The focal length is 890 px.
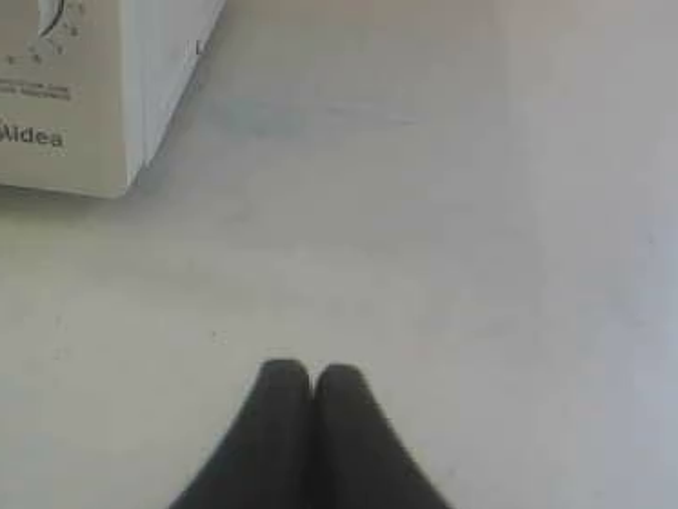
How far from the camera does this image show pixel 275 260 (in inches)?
15.61

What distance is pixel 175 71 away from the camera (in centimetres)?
44.9

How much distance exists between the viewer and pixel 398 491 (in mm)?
87

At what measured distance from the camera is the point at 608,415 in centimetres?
34.4

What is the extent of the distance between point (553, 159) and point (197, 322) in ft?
0.74

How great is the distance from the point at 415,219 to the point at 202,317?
121mm

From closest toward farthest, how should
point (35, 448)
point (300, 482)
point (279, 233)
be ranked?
point (300, 482) → point (35, 448) → point (279, 233)

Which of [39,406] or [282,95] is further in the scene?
[282,95]

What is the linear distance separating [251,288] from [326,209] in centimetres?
6.8

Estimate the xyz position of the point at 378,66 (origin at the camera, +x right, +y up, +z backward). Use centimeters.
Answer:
(2.5, 11.7, -55.2)

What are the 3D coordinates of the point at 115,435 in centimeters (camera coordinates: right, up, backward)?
(-7.7, -6.2, -31.4)

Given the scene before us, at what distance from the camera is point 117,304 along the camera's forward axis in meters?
0.36

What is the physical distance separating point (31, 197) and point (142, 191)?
0.05 meters

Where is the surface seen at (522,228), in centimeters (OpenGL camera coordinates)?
(8.8, 1.3, -43.1)

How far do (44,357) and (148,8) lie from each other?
151mm

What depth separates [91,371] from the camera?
0.34 m

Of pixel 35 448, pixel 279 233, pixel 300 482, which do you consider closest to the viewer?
pixel 300 482

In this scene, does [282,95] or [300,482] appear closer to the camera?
[300,482]

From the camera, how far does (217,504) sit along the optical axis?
8.2 cm

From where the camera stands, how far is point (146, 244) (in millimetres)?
397

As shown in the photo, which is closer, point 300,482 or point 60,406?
point 300,482

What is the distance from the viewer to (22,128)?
1.200ft

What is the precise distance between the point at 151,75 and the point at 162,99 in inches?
1.30
